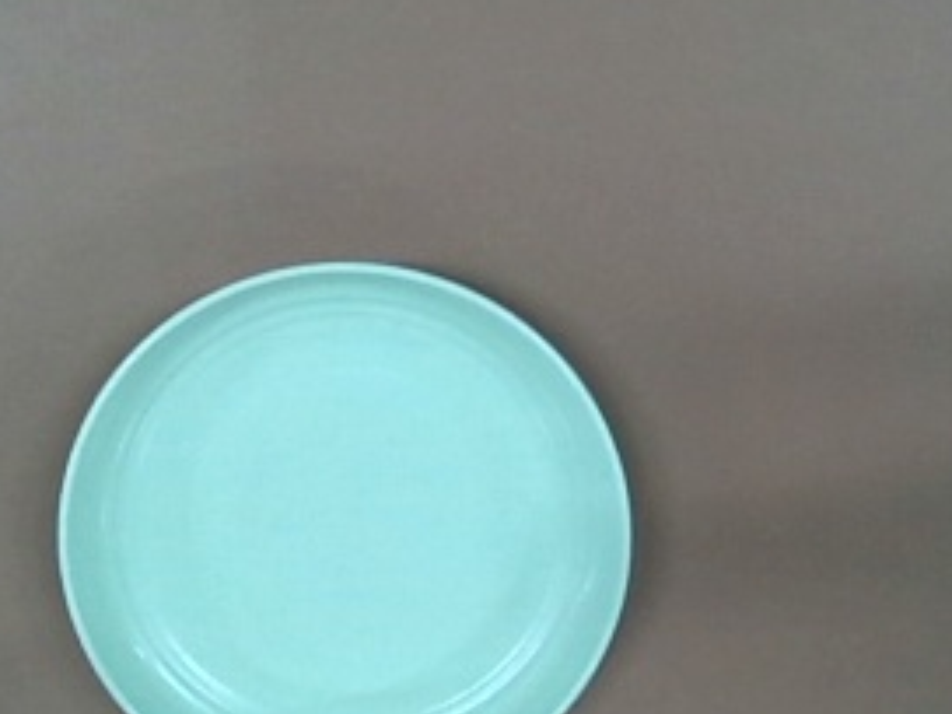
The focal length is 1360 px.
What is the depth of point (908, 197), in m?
0.48
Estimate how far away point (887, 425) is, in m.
0.50
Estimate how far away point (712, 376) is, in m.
0.49
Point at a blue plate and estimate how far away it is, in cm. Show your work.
Location: (341, 502)
Edges: (61, 535), (628, 535)
Size in the image = 628 - 61 = 567 px
True size ≈ 19.8 cm
Distance = focal length × true size / size in the image = 1360 × 19.8 / 567 = 47.5 cm
